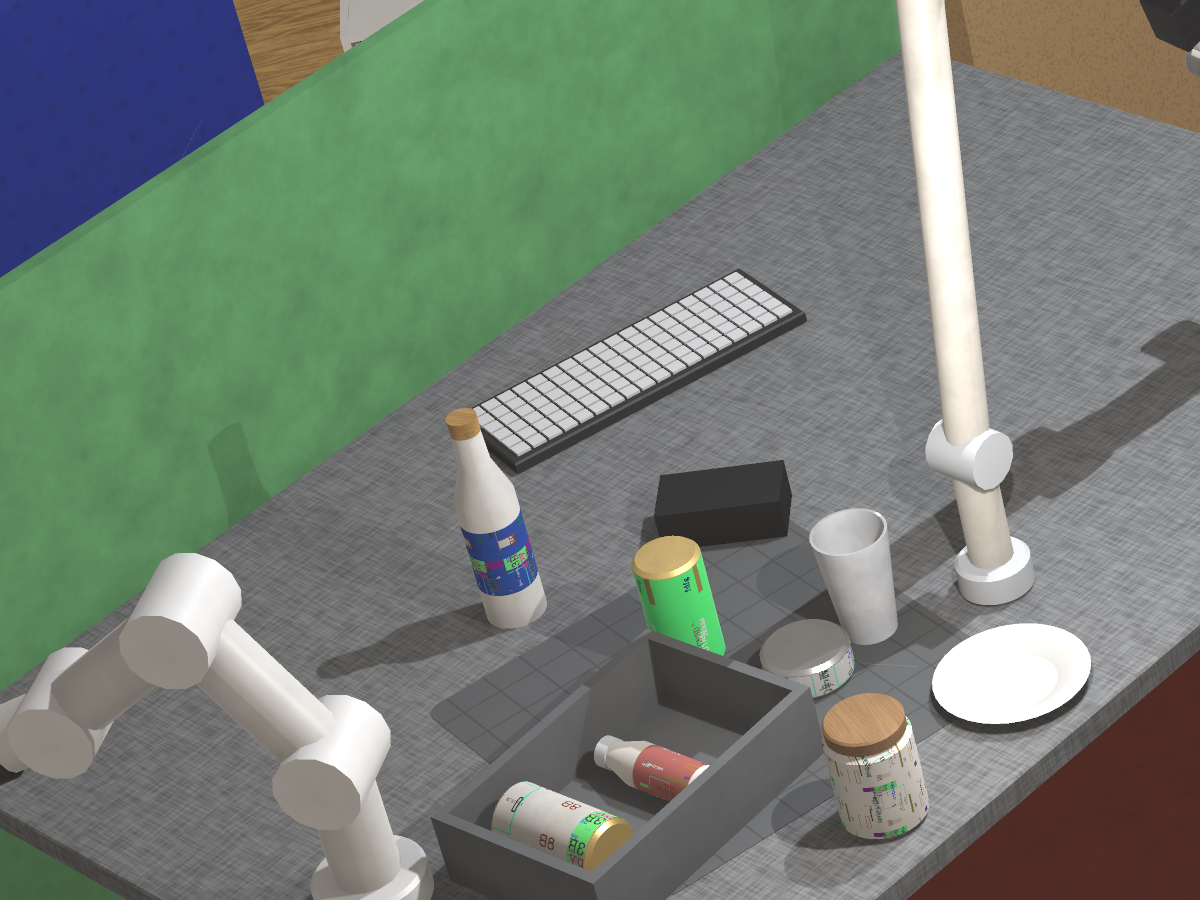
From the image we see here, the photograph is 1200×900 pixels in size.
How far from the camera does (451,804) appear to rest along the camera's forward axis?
13.191ft

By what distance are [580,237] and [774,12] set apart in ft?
1.144

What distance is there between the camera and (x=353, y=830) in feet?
13.031

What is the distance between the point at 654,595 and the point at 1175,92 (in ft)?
6.250

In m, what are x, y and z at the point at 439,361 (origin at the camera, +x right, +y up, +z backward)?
(-0.170, 0.093, -4.749)

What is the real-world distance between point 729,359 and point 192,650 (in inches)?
37.73

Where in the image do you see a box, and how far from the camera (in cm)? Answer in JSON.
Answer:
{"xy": [725, 504], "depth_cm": 436.6}

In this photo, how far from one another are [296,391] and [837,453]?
1.873ft

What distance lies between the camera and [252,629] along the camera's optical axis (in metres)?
4.451

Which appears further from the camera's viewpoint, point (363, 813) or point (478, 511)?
point (478, 511)

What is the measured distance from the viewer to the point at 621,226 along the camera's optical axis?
4880mm

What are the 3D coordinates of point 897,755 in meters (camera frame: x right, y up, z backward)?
(0.259, -0.266, -3.916)

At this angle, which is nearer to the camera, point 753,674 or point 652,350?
point 753,674

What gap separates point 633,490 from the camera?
4.502 meters

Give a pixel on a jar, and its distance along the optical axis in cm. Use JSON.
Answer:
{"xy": [874, 766], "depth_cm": 391.2}

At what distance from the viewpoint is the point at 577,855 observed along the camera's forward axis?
12.982 feet

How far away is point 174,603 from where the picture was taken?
12.696ft

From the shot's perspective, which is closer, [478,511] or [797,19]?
[478,511]

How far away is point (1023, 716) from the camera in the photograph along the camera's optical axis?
4041 millimetres
